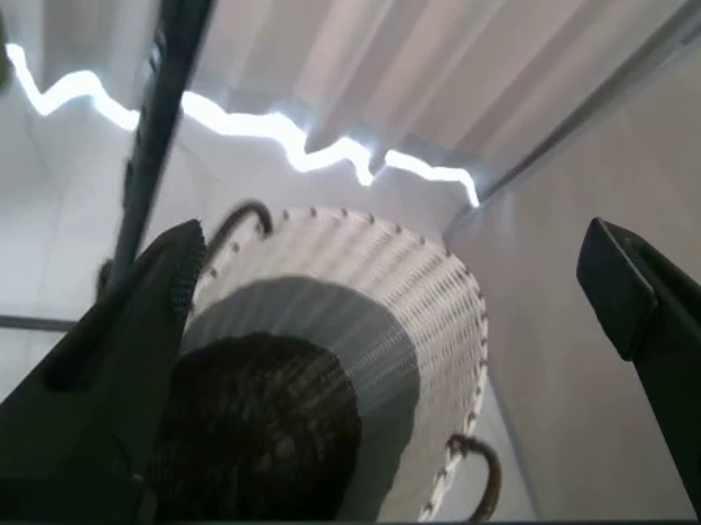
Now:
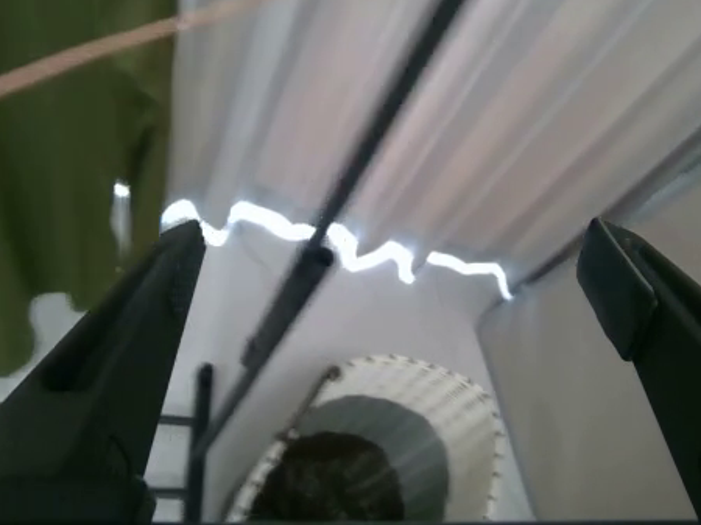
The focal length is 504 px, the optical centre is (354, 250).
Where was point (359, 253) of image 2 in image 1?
[308, 148]
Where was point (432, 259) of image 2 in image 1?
[392, 159]
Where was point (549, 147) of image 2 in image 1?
[531, 5]
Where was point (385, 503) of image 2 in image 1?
[338, 419]
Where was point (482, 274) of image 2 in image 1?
[448, 181]
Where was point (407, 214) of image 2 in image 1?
[363, 103]
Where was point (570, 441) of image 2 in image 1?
[554, 352]
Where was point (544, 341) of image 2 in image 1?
[521, 245]
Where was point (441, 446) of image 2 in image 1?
[408, 342]
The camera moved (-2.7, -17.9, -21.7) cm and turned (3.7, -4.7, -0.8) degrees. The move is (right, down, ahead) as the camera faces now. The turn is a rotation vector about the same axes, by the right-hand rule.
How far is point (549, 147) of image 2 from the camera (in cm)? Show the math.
Match in image 1: (531, 5)
Lens distortion: small
Corrected for the turn = (531, 5) rotated by (-3.7, 4.7, 0.8) degrees = (576, 40)
Disparity in y = 40 - 147 = -107 px
Pixels from centre = 40 - 250 = -210 px
Depth = (focal length × move down - pixels from centre × move ahead) / disparity = (504 × (-17.9) - (-210) × (-21.7)) / (-107) = (-9021.6 - 4557) / (-107) = -13578.6 / (-107) = 126.9 cm
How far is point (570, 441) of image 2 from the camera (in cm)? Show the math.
Match in image 1: (554, 352)
Lens distortion: small
Corrected for the turn = (554, 352) rotated by (-3.7, 4.7, 0.8) degrees = (605, 394)
Disparity in y = 394 - 441 = -47 px
Pixels from centre = 394 - 250 = 144 px
Depth = (focal length × move down - pixels from centre × move ahead) / disparity = (504 × (-17.9) - 144 × (-21.7)) / (-47) = (-9021.6 - (-3124.8)) / (-47) = -5896.8 / (-47) = 125.5 cm
